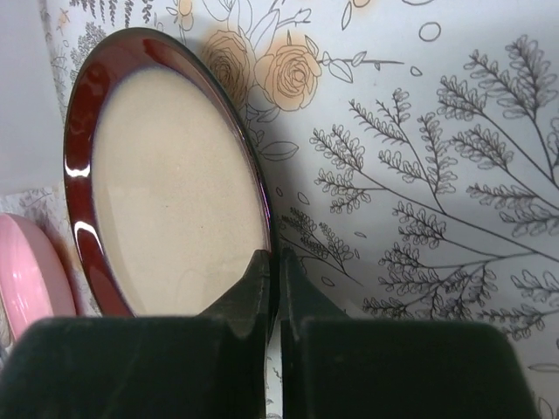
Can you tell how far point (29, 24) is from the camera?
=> Roughly 264 mm from the viewpoint.
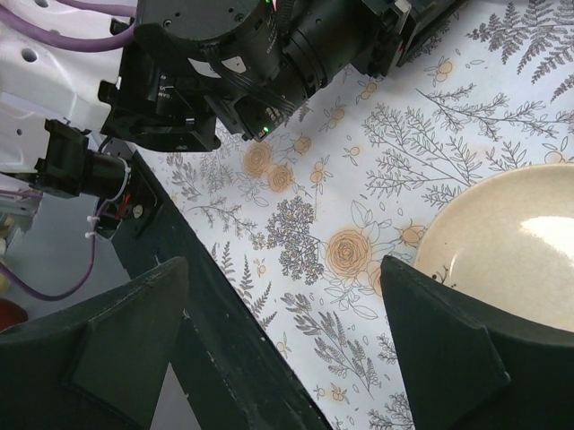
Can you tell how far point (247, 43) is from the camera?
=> Roughly 172 mm from the viewpoint.
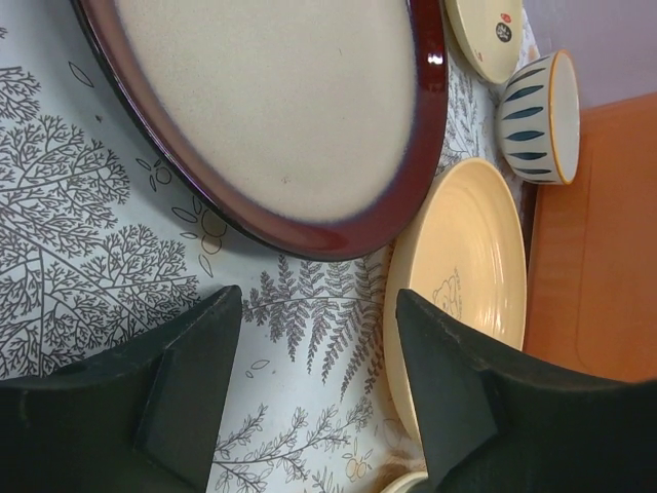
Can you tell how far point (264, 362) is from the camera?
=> Roughly 165 mm from the viewpoint.
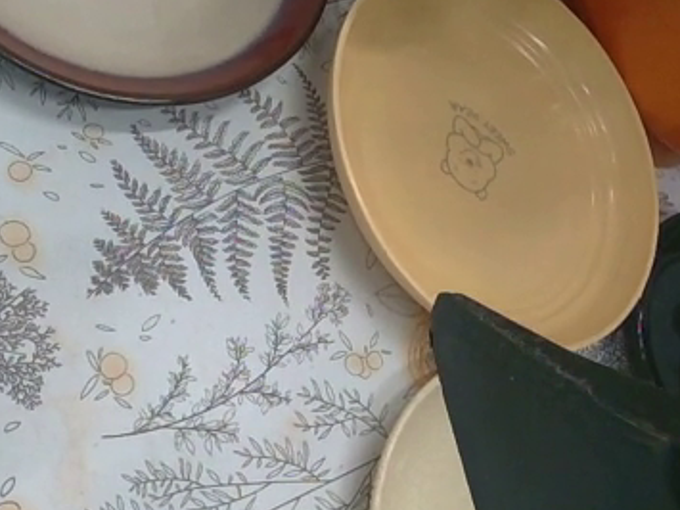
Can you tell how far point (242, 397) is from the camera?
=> Roughly 292 mm from the viewpoint.
